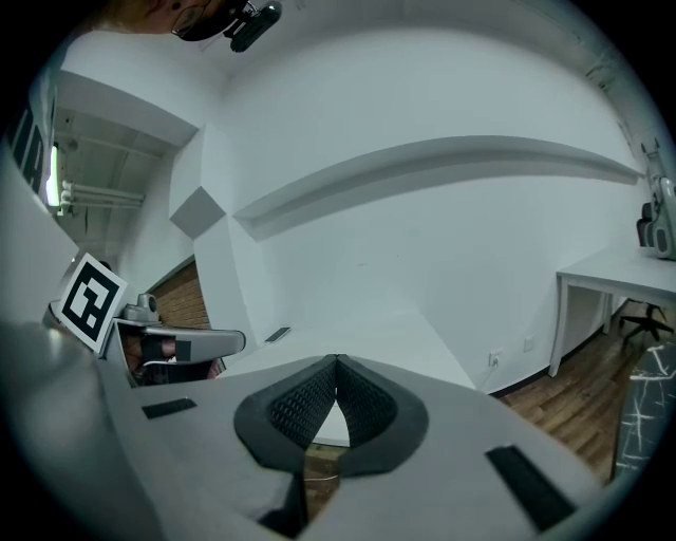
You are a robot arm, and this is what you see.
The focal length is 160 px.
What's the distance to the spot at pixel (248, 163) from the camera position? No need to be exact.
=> About 70 centimetres.
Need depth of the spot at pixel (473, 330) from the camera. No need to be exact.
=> About 64 centimetres.
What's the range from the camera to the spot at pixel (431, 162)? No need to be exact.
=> About 63 centimetres.
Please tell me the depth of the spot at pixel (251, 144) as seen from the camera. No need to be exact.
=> About 69 centimetres.
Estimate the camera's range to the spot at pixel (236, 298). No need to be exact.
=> About 75 centimetres.
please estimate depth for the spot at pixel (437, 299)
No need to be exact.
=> About 69 centimetres.
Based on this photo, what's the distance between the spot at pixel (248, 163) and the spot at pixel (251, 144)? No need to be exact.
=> About 13 centimetres.
